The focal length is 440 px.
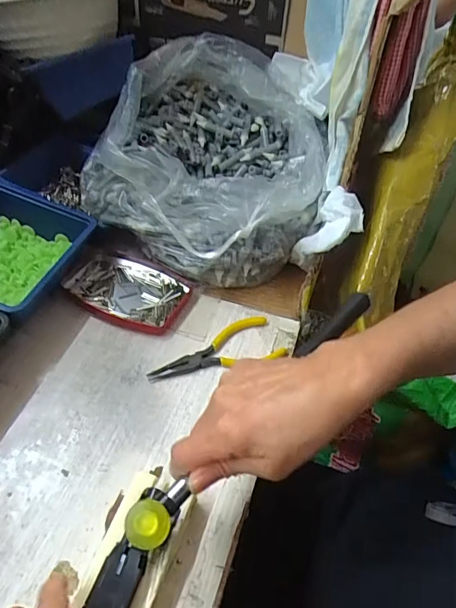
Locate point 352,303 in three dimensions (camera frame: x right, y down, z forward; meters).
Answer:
(0.096, -0.001, 0.341)

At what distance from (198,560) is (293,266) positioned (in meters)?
0.31

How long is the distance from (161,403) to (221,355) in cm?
7.2

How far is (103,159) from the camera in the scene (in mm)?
468

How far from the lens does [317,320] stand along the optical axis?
52.7 centimetres

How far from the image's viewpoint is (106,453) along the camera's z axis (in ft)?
1.14

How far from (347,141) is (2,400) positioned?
1.374 ft

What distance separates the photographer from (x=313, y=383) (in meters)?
0.26

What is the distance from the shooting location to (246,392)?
261mm

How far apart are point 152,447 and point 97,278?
0.20 metres

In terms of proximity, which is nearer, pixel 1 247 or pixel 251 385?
pixel 251 385

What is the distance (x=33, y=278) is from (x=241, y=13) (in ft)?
1.40

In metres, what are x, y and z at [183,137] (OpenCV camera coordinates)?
(-0.056, -0.209, 0.556)

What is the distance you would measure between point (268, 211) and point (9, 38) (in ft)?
1.14

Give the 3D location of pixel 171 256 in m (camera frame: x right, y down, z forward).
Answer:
(-0.058, -0.049, 0.457)

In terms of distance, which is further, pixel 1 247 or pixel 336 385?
pixel 1 247

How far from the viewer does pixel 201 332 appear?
43.9cm

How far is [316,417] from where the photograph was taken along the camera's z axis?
0.812 feet

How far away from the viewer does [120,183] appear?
18.58 inches

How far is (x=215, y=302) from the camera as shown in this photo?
1.536 ft

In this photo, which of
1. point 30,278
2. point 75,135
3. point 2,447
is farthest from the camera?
point 75,135

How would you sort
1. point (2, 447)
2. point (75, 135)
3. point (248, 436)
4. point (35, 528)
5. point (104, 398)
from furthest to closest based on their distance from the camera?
point (75, 135) → point (104, 398) → point (2, 447) → point (35, 528) → point (248, 436)

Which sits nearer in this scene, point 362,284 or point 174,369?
point 174,369
